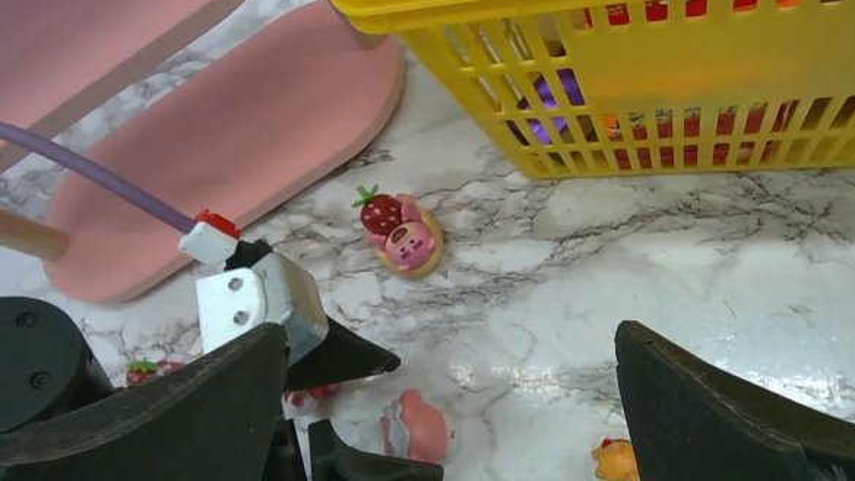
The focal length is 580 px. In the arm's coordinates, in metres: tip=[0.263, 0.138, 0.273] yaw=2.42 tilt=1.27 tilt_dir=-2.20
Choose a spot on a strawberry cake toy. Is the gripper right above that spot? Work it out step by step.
Strawberry cake toy: at (404, 233)
Spot straight below the gripper: (585, 429)
Error right in the image ≈ -0.112 m
Error up in the image ≈ 0.140 m
Image right, in the arm's axes = (cos(yaw), sin(yaw)) = (cos(2.42), sin(2.42)) = (-0.751, 0.661)
Image up, in the arm's axes = (-sin(yaw), cos(yaw)) = (-0.661, -0.751)
Move = error right · image right + error up · image up = -0.112 · (-0.751, 0.661) + 0.140 · (-0.661, -0.751) = (-0.008, -0.179) m
Target = tip + move = (0.263, 0.138) + (-0.008, -0.179) = (0.255, -0.041) m
Length of the move = √((-0.008)² + (-0.179)²) = 0.179 m
Lined up (within 0.02 m)? 0.179 ≥ 0.02, so no
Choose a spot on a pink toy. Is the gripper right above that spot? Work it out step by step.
Pink toy: at (417, 434)
Spot straight below the gripper: (585, 429)
Error right in the image ≈ -0.095 m
Error up in the image ≈ -0.004 m
Image right, in the arm's axes = (cos(yaw), sin(yaw)) = (cos(2.42), sin(2.42)) = (-0.751, 0.661)
Image up, in the arm's axes = (-sin(yaw), cos(yaw)) = (-0.661, -0.751)
Move = error right · image right + error up · image up = -0.095 · (-0.751, 0.661) + (-0.004) · (-0.661, -0.751) = (0.074, -0.060) m
Target = tip + move = (0.263, 0.138) + (0.074, -0.060) = (0.337, 0.078) m
Length of the move = √(0.074² + (-0.060)²) = 0.095 m
Lined up (within 0.02 m)? 0.095 ≥ 0.02, so no
